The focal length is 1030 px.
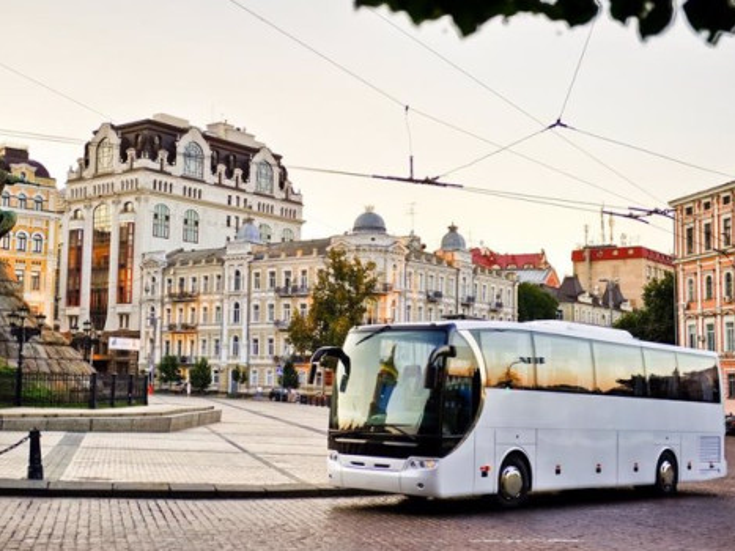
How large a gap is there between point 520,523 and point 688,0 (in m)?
10.9

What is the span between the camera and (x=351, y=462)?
596 inches

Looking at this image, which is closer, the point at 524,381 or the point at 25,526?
the point at 25,526

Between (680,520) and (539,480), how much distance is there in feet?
7.15

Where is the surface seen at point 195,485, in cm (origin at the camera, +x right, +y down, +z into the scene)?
(-269, 330, 1601)

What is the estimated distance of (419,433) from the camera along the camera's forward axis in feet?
48.0

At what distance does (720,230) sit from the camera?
60.3 metres

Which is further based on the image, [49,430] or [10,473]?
[49,430]

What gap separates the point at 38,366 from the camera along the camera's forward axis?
99.8ft

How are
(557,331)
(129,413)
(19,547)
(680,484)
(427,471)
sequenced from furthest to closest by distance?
(129,413)
(680,484)
(557,331)
(427,471)
(19,547)

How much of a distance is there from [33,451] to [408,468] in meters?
5.81

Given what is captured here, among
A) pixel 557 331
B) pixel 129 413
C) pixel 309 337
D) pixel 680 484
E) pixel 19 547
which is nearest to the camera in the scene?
pixel 19 547

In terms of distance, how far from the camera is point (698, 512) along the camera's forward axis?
53.0 ft

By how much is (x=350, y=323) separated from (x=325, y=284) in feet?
10.4

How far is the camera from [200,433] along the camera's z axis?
95.5 ft

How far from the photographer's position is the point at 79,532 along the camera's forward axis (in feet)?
37.6

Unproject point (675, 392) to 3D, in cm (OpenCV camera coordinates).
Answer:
(583, 222, 1966)

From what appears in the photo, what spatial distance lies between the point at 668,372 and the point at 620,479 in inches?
103

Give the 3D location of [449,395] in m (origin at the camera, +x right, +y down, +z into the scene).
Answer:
(1.17, 1.73, 14.78)

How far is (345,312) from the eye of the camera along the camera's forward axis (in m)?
65.3

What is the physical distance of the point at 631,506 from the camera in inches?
674

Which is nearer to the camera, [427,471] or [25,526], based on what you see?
[25,526]

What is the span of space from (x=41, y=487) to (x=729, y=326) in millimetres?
51350
